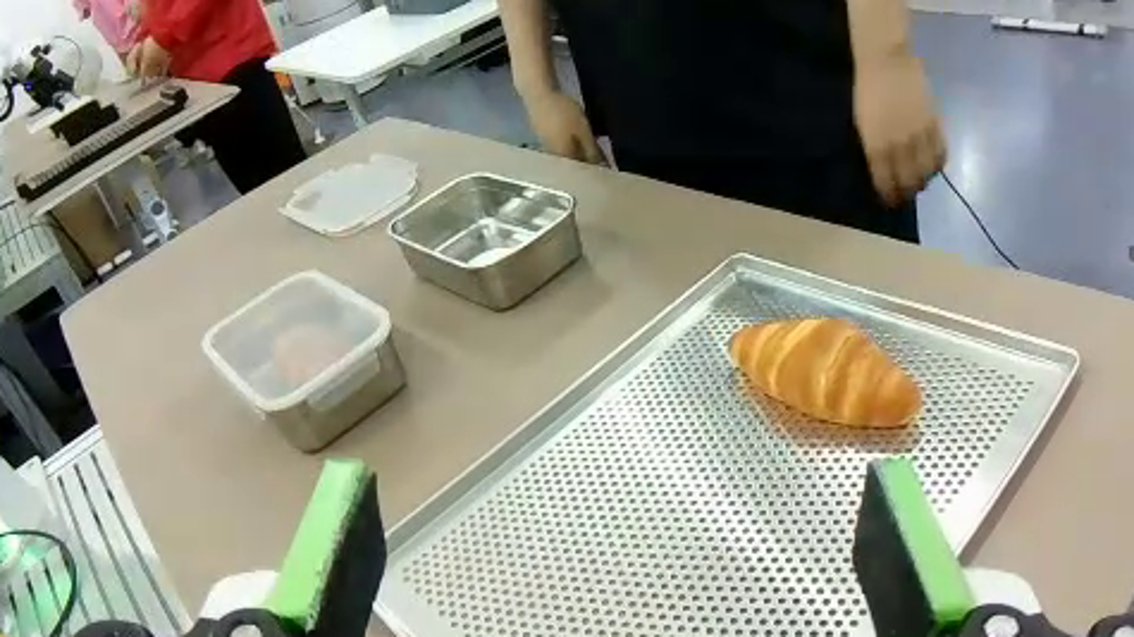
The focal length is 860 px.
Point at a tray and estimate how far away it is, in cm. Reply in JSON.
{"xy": [626, 590], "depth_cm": 46.9}
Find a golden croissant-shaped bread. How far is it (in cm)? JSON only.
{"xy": [822, 366], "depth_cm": 52.7}
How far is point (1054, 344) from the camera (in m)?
0.520
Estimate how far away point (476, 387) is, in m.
0.672
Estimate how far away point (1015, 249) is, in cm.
203.0
